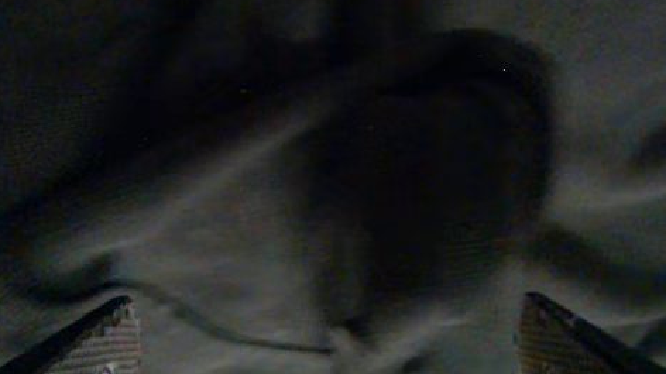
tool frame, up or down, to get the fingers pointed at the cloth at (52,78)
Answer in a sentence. In the gripper's frame, pointing straight at the cloth at (52,78) requires the gripper to move up.
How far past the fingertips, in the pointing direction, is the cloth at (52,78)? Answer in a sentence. The approach-axis offset between the TCP and the cloth at (52,78) is 0.030 meters.
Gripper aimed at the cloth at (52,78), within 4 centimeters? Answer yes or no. No
